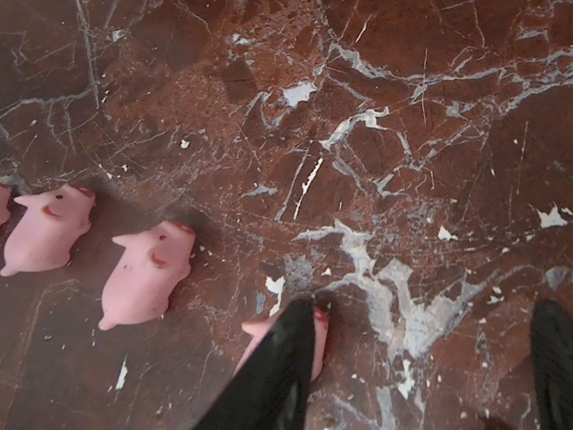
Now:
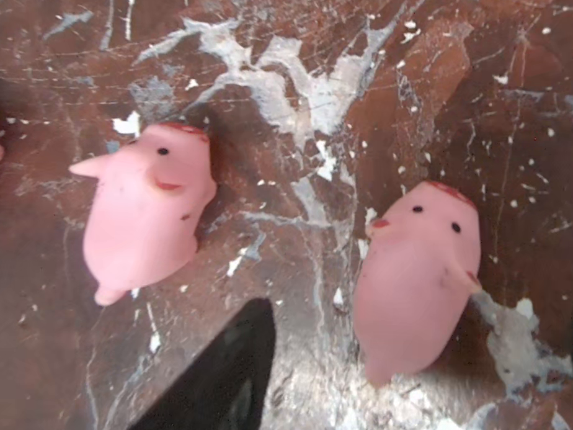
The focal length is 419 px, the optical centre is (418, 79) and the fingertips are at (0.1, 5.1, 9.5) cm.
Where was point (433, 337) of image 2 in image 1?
out of view
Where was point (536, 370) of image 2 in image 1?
out of view
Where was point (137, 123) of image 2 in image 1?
[281, 287]
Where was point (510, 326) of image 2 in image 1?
out of view
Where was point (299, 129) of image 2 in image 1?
[393, 343]
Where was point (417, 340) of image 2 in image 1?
out of view
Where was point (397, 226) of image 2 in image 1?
out of view
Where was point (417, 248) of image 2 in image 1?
out of view
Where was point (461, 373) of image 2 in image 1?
out of view
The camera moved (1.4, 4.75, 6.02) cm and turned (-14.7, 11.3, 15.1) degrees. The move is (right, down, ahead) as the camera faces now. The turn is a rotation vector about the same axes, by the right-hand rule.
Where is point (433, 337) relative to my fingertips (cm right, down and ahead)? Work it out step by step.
Match in image 1: out of view, so can't triangulate
Depth by eye ≈ 11.0 cm
Right of the camera ≈ 0.4 cm
Down from the camera ≈ 6.3 cm
Offset = (right, down, depth) - fingertips = (0.4, 6.3, 11.0) - (0.1, 5.1, 9.5) = (0.3, 1.2, 1.5) cm
Between the fingers? maybe
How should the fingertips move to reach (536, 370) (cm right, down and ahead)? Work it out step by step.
Match in image 1: out of view, so can't triangulate
Depth by eye ≈ 12.5 cm
Right of the camera ≈ 3.5 cm
Down from the camera ≈ 8.1 cm
Offset = (right, down, depth) - fingertips = (3.5, 8.1, 12.5) - (0.1, 5.1, 9.5) = (3.4, 3.0, 3.0) cm
Between the fingers? no
